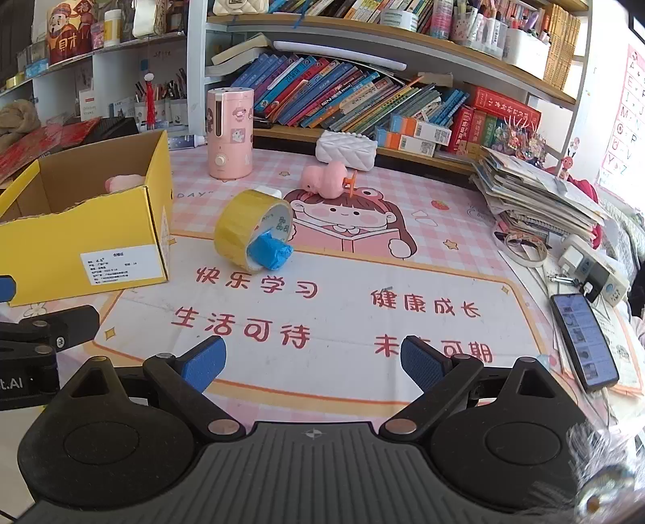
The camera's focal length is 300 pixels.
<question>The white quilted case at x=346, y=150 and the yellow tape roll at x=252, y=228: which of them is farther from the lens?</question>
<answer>The white quilted case.</answer>
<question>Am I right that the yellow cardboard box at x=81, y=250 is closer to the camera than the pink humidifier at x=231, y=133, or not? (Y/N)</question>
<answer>Y.</answer>
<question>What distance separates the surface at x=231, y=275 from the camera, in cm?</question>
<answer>33.1 cm.</answer>
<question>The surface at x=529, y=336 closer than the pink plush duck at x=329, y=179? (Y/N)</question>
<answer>Y.</answer>
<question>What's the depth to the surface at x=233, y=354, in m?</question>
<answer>0.254 m.</answer>
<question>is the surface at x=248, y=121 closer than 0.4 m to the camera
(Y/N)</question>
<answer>N.</answer>
